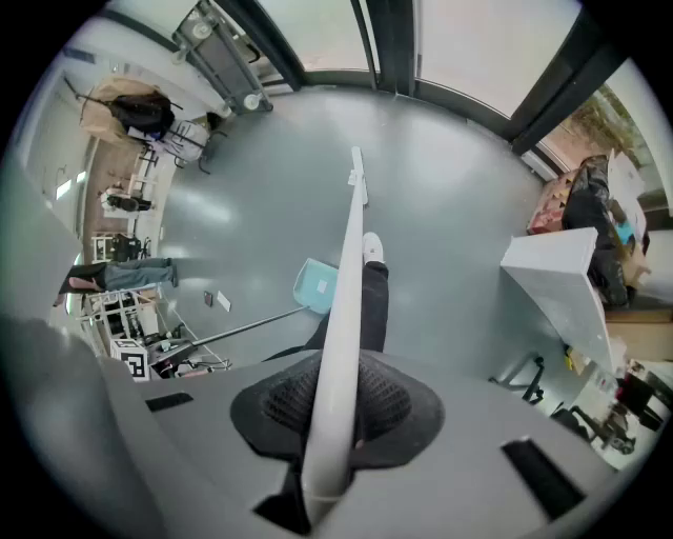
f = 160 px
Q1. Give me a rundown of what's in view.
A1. It's a fisheye view of an indoor room with a smooth grey floor and dark-framed glass doors at the far end. A long white pole runs up the middle, with a light teal dustpan on the floor beside it. Carts, racks and assorted equipment line the left, and bags and boxes are piled on the right.

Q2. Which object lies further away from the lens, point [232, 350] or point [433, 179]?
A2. point [232, 350]

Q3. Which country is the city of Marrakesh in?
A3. Morocco

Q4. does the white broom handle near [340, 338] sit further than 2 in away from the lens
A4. yep

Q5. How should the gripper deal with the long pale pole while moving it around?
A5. Keep a firm grip on the pole and move it slowly so the far end doesn't swing into the person's foot.

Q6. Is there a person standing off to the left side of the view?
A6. Yes, there is.

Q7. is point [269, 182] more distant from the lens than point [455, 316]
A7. yep

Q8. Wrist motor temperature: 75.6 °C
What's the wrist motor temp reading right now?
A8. The wrist motor is at 75.6 °C.

